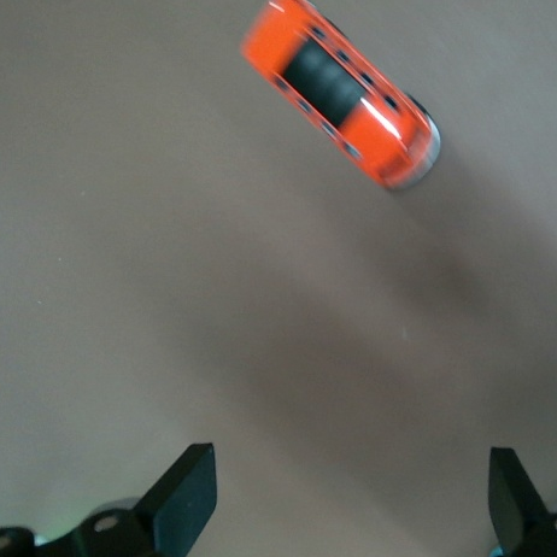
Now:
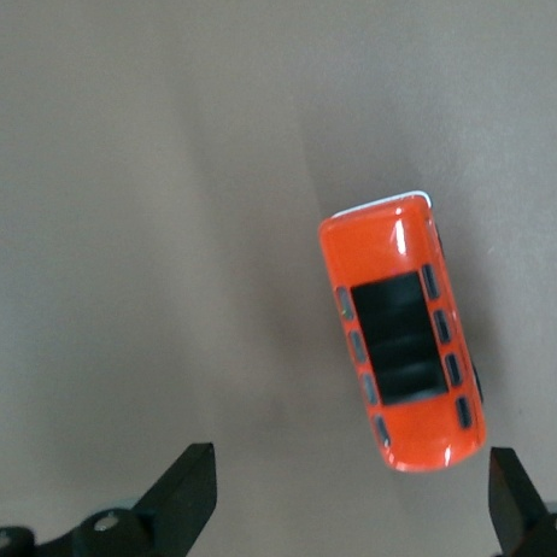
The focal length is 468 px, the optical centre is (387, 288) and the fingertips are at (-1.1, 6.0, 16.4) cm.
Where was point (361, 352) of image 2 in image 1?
[308, 108]
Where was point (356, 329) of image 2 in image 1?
[297, 96]
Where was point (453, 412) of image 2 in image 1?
[380, 102]
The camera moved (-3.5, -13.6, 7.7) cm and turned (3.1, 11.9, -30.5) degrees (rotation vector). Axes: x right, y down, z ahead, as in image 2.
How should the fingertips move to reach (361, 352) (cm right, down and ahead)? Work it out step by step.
Same point in image 1: (308, 108)
Lens distortion: small
Without the rotation = (308, 108) rotated by (-3.1, -11.9, 30.5) degrees = (311, 89)
Disparity in y = 89 - 352 = -263 px
Pixels from centre = 89 - 288 = -199 px
Depth = (focal length · move down - pixels from centre · move ahead) / disparity = (468 · (-13.6) - (-199) · 7.7) / (-263) = (-6364.8 - (-1532.3)) / (-263) = -4832.5 / (-263) = 18.4 cm
Right of the camera = (x - centre x) · depth / focal length = (361 - 387) · 18.4 / 468 = -1.0 cm
Down from the camera = (y - centre y) · depth / focal length = (352 - 288) · 18.4 / 468 = 2.5 cm
From the fingertips = (right, down, depth) - fingertips = (-1.0, 2.5, 18.4) - (-1.1, 6.0, 16.4) = (0.1, -3.5, 2.0) cm
Is that point where the fingertips would close? no
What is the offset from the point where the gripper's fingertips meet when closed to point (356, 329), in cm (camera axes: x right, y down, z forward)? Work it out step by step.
Same point in image 1: (297, 96)
Lens distortion: small
Without the rotation = (297, 96) rotated by (-3.1, -11.9, 30.5) degrees = (307, 73)
Disparity in y = 73 - 329 = -256 px
Pixels from centre = 73 - 288 = -215 px
Depth = (focal length · move down - pixels from centre · move ahead) / disparity = (468 · (-13.6) - (-215) · 7.7) / (-256) = (-6364.8 - (-1655.5)) / (-256) = -4709.3 / (-256) = 18.4 cm
Right of the camera = (x - centre x) · depth / focal length = (356 - 387) · 18.4 / 468 = -1.2 cm
Down from the camera = (y - centre y) · depth / focal length = (329 - 288) · 18.4 / 468 = 1.6 cm
From the fingertips = (right, down, depth) - fingertips = (-1.2, 1.6, 18.4) - (-1.1, 6.0, 16.4) = (-0.1, -4.4, 2.0) cm
Is that point where the fingertips would close? no
